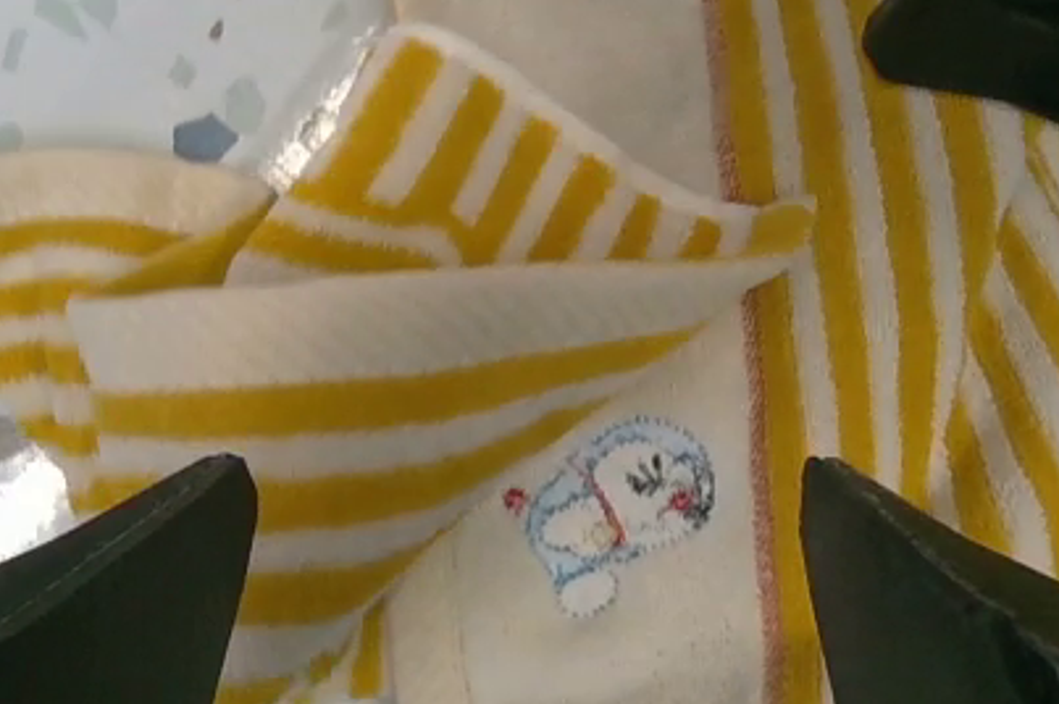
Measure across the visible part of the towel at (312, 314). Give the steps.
Actual span ~ 15.2 cm
Opposite edges: (72, 486), (579, 123)
Span in pixels = sqrt((579 - 72)**2 + (486 - 123)**2) = 624 px
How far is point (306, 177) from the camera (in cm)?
20.7
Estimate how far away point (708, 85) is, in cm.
26.3
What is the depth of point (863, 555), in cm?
11.6
